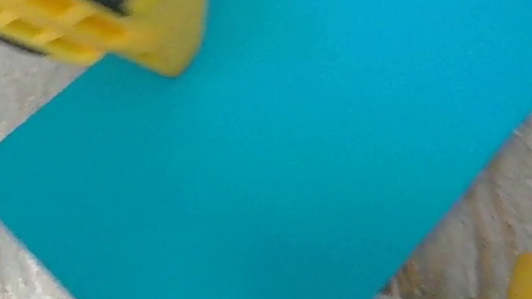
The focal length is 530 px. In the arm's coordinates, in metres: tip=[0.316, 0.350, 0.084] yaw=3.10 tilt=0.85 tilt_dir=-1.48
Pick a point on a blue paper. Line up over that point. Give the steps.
Blue paper: at (226, 209)
Spot straight below the gripper: (278, 288)
Offset right in the image: about -0.012 m
Offset up in the image: about 0.020 m
Image right, in the arm's axes = (cos(yaw), sin(yaw)) = (cos(3.10), sin(3.10)) = (-0.999, 0.042)
Image up, in the arm's axes = (-sin(yaw), cos(yaw)) = (-0.042, -0.999)
Move = offset right * image right + offset up * image up = -0.012 * (-0.999, 0.042) + 0.020 * (-0.042, -0.999) = (0.011, -0.020) m
New position = tip + move = (0.316, 0.350) + (0.011, -0.020) = (0.327, 0.330) m
Distance to move = sqrt(0.011^2 + (-0.020)^2) = 0.023 m
Lined up already (within 0.02 m)? 0.023 >= 0.02, so no
